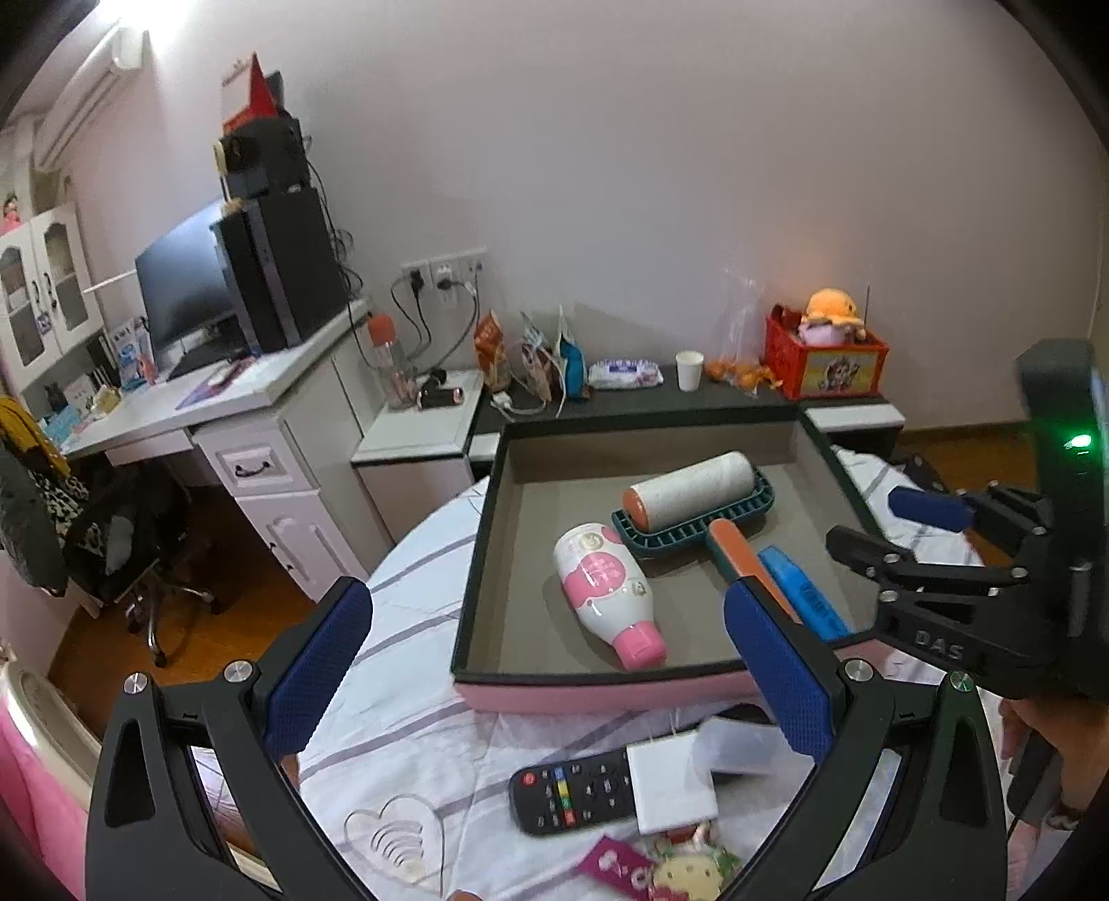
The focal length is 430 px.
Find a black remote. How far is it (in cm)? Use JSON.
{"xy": [563, 795], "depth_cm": 17.3}
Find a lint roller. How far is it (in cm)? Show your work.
Pixel: (660, 502)
Opposite edges: (681, 468), (697, 514)
Span in pixels = sqrt((697 - 681)^2 + (514 - 468)^2) = 49 px
Physical span: about 3.7 cm
Distance from the camera = focal length * physical span / span in pixels = 430 * 3.7 / 49 = 32.5 cm
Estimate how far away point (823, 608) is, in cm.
22.3
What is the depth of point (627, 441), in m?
0.370
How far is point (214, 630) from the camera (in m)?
1.046
